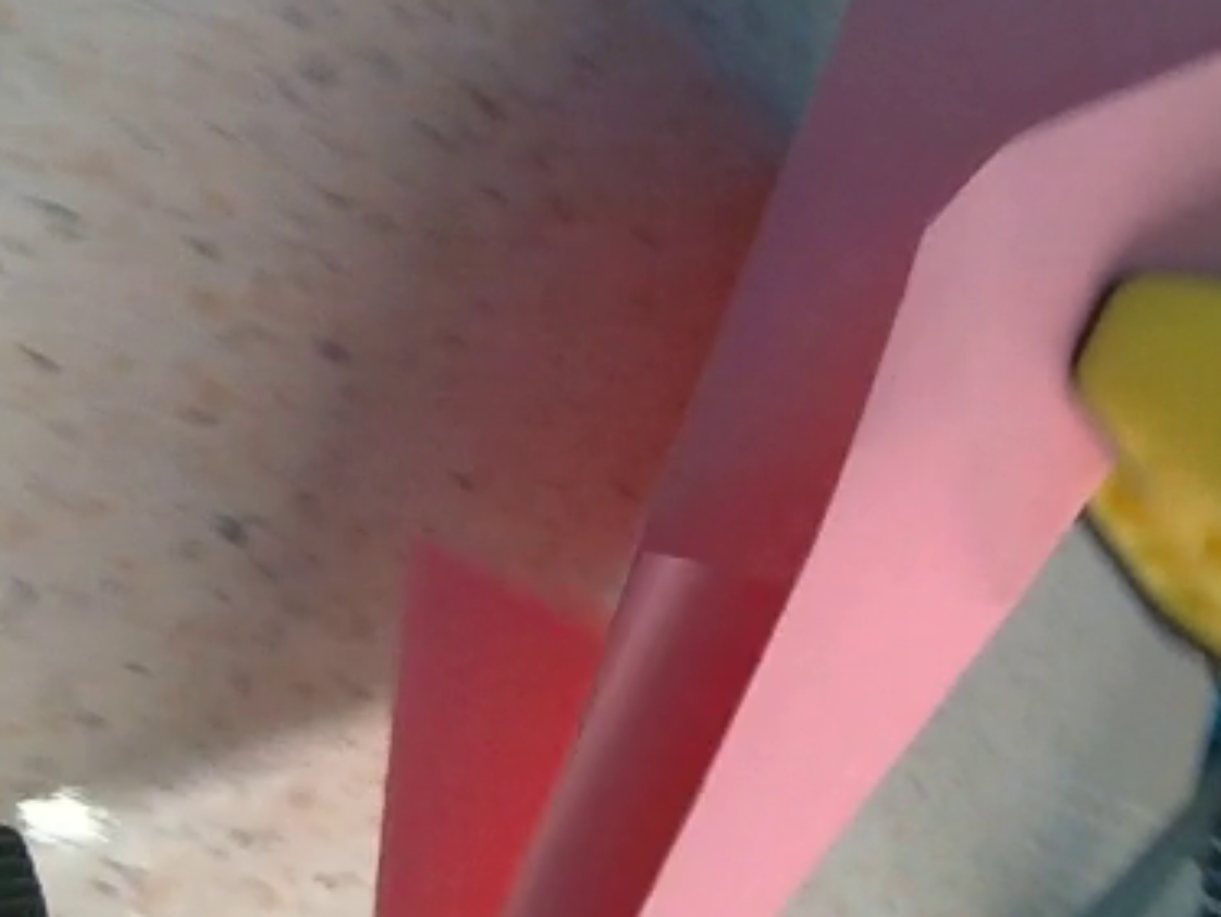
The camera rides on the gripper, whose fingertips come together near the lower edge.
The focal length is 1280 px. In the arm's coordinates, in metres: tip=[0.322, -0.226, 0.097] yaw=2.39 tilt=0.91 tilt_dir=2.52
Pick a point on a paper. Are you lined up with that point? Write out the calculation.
Paper: at (879, 468)
Going straight down, the gripper lands at: (58, 557)
Error right in the picture ≈ 0.050 m
Error up in the picture ≈ 0.014 m
Picture right, in the arm's axes = (cos(yaw), sin(yaw)) = (cos(2.39), sin(2.39)) = (-0.731, 0.683)
Picture up, in the arm's axes = (-sin(yaw), cos(yaw)) = (-0.683, -0.731)
Move = error right · picture right + error up · picture up = 0.050 · (-0.731, 0.683) + 0.014 · (-0.683, -0.731) = (-0.046, 0.024) m
Goal = tip + move = (0.322, -0.226) + (-0.046, 0.024) = (0.276, -0.202) m
Length of the move = √((-0.046)² + 0.024²) = 0.052 m
Lined up (within 0.02 m)? 0.052 ≥ 0.02, so no
